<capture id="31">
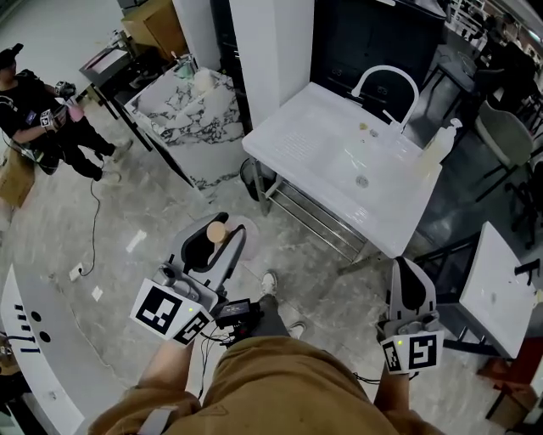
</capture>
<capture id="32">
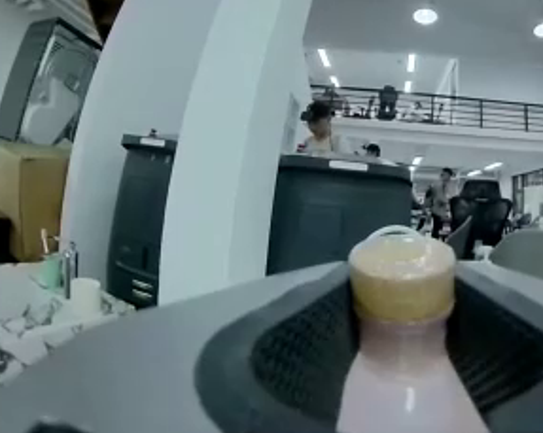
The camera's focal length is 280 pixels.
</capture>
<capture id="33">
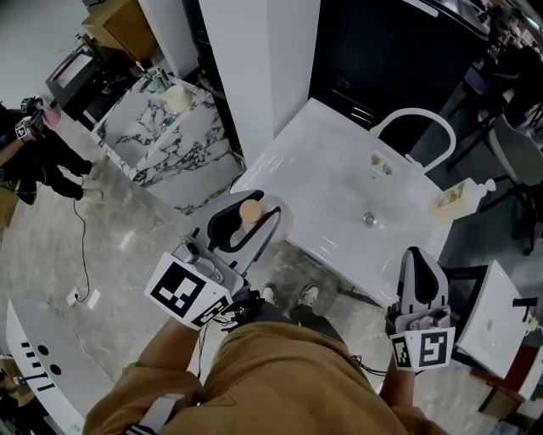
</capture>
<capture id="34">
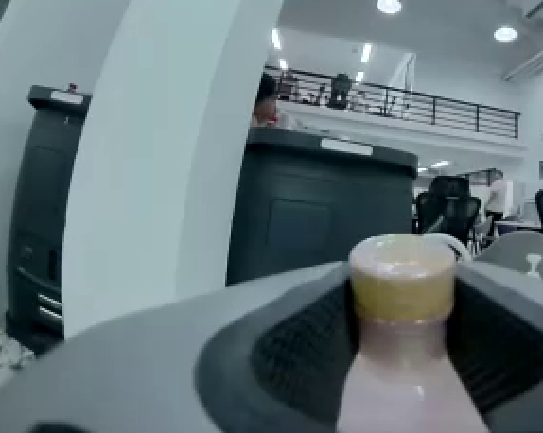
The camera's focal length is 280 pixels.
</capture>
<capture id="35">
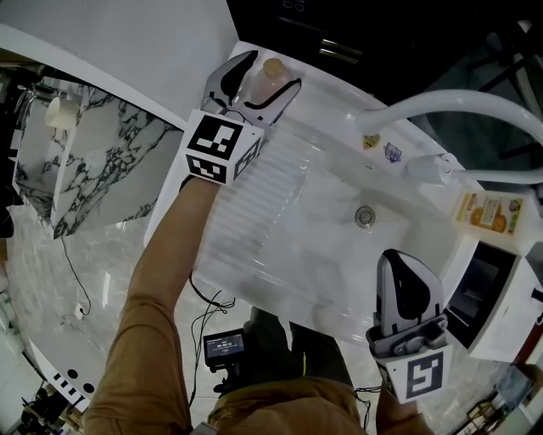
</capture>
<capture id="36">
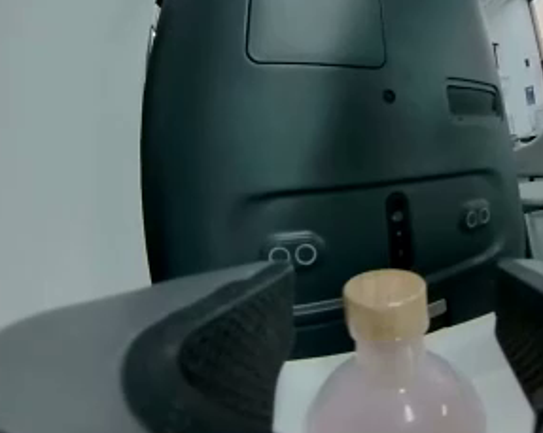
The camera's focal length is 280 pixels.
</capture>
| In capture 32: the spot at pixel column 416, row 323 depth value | 92 millimeters |
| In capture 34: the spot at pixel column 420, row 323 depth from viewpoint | 82 millimeters |
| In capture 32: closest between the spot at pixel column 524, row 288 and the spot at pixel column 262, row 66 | the spot at pixel column 524, row 288 |
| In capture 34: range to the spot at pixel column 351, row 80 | 5240 millimeters |
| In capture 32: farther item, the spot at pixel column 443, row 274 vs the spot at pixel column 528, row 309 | the spot at pixel column 443, row 274 |
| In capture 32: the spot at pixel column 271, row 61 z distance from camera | 738 millimeters |
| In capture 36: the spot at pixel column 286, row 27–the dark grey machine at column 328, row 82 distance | 74 millimeters |
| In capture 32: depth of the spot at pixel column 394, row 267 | 93 millimeters |
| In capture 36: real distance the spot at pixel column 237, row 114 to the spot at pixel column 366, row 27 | 173 millimeters |
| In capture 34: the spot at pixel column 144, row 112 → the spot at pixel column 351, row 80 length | 5725 millimeters |
